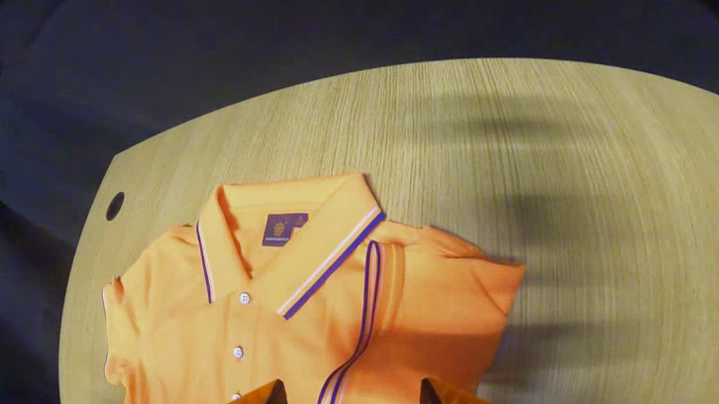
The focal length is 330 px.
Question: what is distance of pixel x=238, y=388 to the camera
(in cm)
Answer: 18 centimetres

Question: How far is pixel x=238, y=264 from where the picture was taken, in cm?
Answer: 23 centimetres

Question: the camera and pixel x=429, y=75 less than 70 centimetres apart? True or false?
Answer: True

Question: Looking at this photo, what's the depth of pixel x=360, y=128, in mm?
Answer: 275 millimetres

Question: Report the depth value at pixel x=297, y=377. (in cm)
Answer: 18 centimetres

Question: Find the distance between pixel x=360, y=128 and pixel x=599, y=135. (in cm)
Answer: 20 centimetres

